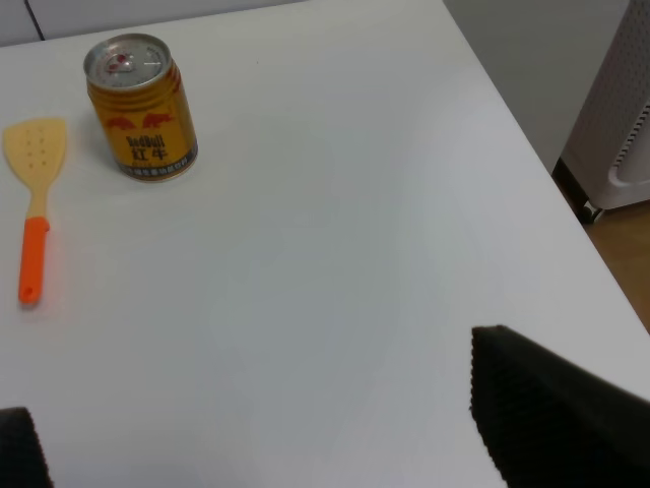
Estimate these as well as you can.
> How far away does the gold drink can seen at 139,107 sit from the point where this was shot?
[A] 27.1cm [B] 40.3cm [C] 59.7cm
[B] 40.3cm
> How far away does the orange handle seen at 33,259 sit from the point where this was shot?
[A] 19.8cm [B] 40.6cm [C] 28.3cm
[B] 40.6cm
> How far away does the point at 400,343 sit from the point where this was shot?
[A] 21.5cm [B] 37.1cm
[B] 37.1cm
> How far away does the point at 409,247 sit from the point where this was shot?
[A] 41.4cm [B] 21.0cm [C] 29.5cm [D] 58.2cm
[A] 41.4cm
